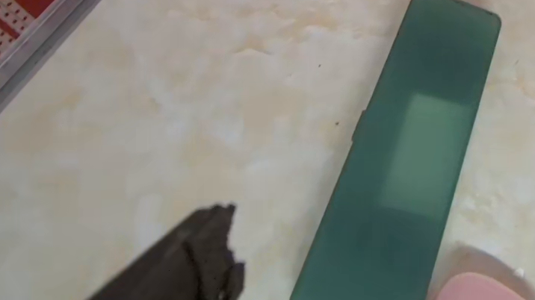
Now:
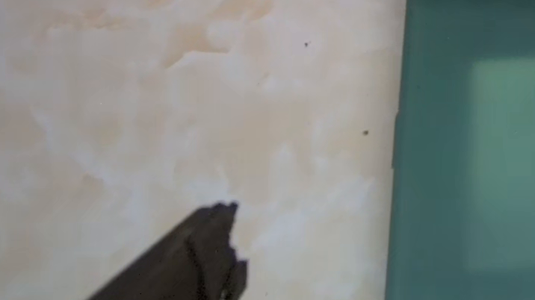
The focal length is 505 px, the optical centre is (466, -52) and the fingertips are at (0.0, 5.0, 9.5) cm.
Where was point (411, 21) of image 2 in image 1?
[389, 60]
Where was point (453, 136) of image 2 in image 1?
[392, 127]
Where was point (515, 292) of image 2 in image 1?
[398, 231]
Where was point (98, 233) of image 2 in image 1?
[144, 136]
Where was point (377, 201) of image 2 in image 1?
[332, 165]
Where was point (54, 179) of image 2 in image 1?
[130, 94]
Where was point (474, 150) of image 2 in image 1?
[400, 139]
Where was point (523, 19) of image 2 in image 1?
[445, 78]
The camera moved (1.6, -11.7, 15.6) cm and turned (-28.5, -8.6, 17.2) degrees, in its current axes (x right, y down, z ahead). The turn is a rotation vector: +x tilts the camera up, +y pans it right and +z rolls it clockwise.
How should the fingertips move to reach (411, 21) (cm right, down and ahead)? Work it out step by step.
Match in image 1: (389, 60)
Lens distortion: small
With the camera's turn undone = (389, 60) rotated by (28.5, 8.6, -17.2) degrees = (464, -187)
Disparity in y = -187 − 21 = -208 px
Pixels from centre = -187 − (-52) = -135 px
Depth = (focal length × move down − pixels from centre × move ahead) / disparity = (505 × (-11.7) − (-135) × 15.6) / (-208) = (-5908.5 − (-2106)) / (-208) = -3802.5 / (-208) = 18.3 cm
Right of the camera = (x − centre x) × depth / focal length = (411 − 466) × 18.3 / 505 = -2.0 cm
Down from the camera = (y − centre y) × depth / focal length = (21 − (-52)) × 18.3 / 505 = 2.6 cm
From the fingertips = (right, down, depth) − fingertips = (-2.0, 2.6, 18.3) − (0.0, 5.0, 9.5) = (-2.0, -2.4, 8.8) cm
Between the fingers? no
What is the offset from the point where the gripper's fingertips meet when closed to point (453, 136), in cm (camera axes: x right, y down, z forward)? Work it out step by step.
Match in image 1: (392, 127)
Lens distortion: small
With the camera's turn undone = (392, 127) rotated by (28.5, 8.6, -17.2) degrees = (487, -127)
Disparity in y = -127 − 136 = -263 px
Pixels from centre = -127 − (-52) = -75 px
Depth = (focal length × move down − pixels from centre × move ahead) / disparity = (505 × (-11.7) − (-75) × 15.6) / (-263) = (-5908.5 − (-1170)) / (-263) = -4738.5 / (-263) = 18.0 cm
Right of the camera ≈ -0.5 cm
Down from the camera ≈ 6.3 cm
From the fingertips = (right, down, depth) − fingertips = (-0.5, 6.3, 18.0) − (0.0, 5.0, 9.5) = (-0.5, 1.3, 8.5) cm
Between the fingers? no
